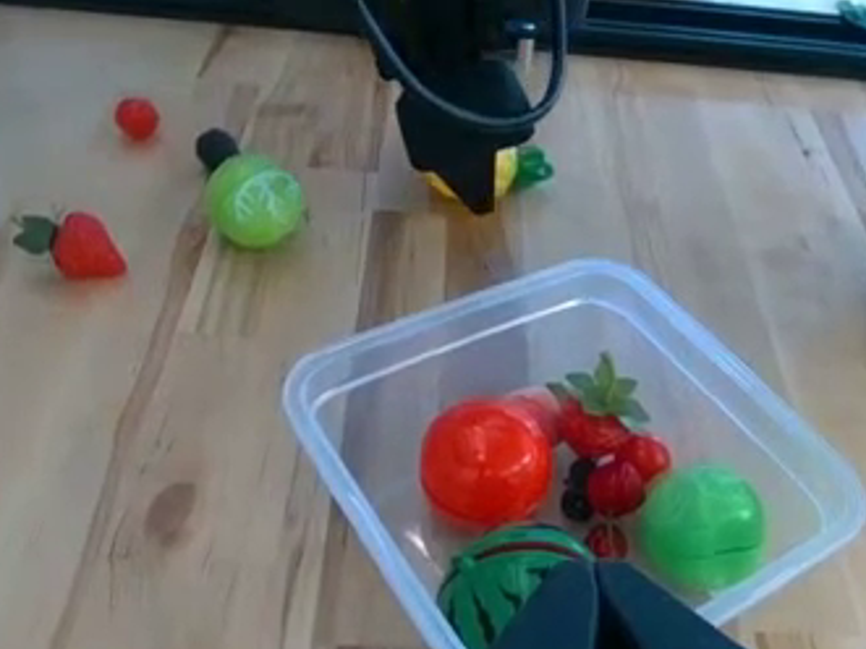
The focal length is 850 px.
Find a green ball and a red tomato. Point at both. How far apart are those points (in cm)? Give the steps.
Green ball: pixel (705, 514), depth ≈ 34.1 cm
Red tomato: pixel (485, 464), depth ≈ 35.0 cm
Difference across the image ≈ 9.1 cm
Depth difference = 35.0 - 34.1 = 0.9 cm
Total distance = sqrt(difference across the image^2 + depth difference^2) = sqrt(9.1^2 + 0.9^2) = 9.1 cm
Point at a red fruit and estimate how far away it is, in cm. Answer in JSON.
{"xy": [134, 111], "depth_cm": 54.9}
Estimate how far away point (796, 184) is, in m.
0.62
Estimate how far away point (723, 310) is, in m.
0.51
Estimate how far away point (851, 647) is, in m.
0.36
